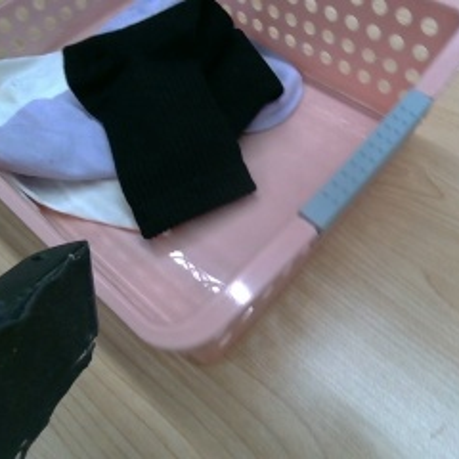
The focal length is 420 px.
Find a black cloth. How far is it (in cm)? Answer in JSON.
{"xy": [173, 81], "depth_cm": 25.7}
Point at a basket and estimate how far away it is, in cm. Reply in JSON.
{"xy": [190, 282], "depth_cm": 22.9}
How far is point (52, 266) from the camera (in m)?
0.073
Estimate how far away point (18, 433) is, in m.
0.061
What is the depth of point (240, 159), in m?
0.246
